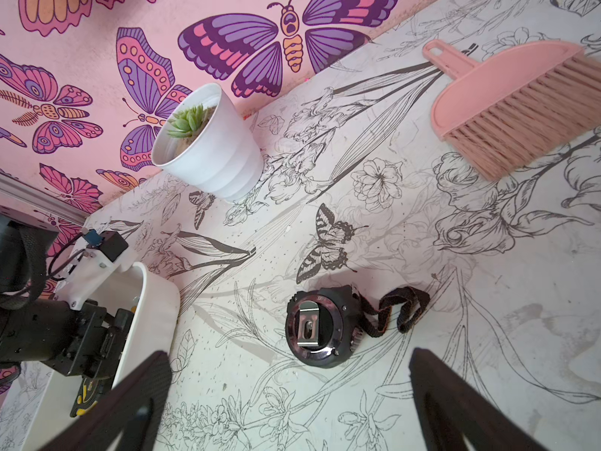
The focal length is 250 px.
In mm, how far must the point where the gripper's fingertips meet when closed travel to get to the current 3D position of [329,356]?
114

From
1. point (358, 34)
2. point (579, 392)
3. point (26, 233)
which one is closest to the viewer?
point (579, 392)

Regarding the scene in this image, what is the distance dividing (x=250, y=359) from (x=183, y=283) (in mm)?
170

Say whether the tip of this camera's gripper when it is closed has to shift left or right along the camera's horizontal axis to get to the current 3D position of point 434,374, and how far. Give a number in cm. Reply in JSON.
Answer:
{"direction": "right", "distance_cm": 4.8}

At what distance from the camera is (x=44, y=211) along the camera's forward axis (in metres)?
0.694

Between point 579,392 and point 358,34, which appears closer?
point 579,392

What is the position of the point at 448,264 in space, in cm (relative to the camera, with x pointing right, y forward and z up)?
(12.0, 21.2, -2.9)

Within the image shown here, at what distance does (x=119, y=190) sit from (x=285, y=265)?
25.80 inches

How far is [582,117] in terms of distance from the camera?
0.671 feet

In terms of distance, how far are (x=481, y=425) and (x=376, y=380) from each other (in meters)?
0.153

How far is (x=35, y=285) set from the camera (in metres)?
0.215

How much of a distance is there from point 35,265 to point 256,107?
1.370 ft

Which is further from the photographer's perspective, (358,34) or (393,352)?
(358,34)

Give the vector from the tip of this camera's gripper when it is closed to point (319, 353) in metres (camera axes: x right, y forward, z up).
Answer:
(0.018, 0.105, -0.044)

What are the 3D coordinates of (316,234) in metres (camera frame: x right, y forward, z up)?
(0.017, 0.290, -0.009)

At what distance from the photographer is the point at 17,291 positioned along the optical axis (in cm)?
21.1

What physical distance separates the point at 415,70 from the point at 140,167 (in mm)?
637

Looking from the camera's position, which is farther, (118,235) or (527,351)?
(118,235)

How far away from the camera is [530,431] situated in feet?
0.511

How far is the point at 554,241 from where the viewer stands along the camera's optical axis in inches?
7.33

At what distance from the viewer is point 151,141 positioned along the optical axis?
0.567 m

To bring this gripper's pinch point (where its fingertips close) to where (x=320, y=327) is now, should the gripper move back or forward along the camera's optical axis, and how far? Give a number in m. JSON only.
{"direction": "forward", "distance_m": 0.110}

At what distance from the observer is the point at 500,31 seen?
280 millimetres

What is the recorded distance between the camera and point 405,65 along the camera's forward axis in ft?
1.084

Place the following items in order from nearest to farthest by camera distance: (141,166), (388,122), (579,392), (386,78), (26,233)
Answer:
1. (579,392)
2. (26,233)
3. (388,122)
4. (386,78)
5. (141,166)

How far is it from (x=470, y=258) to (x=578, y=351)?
7.3 centimetres

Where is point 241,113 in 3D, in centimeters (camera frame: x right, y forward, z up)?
(-12.4, 51.9, 21.8)
